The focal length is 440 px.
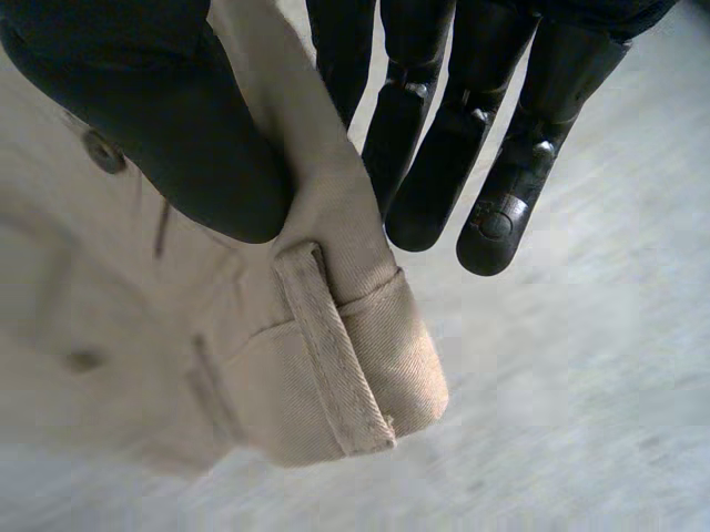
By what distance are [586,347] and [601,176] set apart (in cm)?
24.8

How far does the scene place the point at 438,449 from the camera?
0.53 meters

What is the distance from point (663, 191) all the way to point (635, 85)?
0.17 m

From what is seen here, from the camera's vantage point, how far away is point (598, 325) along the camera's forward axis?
56.8 centimetres

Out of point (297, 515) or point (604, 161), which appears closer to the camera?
point (297, 515)

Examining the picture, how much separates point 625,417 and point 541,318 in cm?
15.7

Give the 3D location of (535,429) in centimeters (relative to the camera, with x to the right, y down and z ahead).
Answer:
(22.5, 20.4, 53.0)

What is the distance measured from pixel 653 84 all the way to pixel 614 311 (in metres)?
0.37

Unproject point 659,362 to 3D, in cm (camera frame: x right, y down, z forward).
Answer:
(40.2, 13.1, 56.3)

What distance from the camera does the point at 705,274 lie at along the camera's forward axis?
60.0cm

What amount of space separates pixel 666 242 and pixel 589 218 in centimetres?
11.5

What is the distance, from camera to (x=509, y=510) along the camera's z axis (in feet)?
1.67

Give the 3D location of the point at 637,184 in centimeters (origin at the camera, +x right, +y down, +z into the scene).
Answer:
(41.3, -11.3, 62.5)

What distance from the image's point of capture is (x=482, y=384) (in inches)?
21.13

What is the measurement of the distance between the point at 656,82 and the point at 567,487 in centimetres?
60.6

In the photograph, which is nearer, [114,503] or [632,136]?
[114,503]

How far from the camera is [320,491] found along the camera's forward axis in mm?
502

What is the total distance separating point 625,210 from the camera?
24.14 inches

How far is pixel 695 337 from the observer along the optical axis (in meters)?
0.58

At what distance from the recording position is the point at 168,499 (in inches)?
18.81
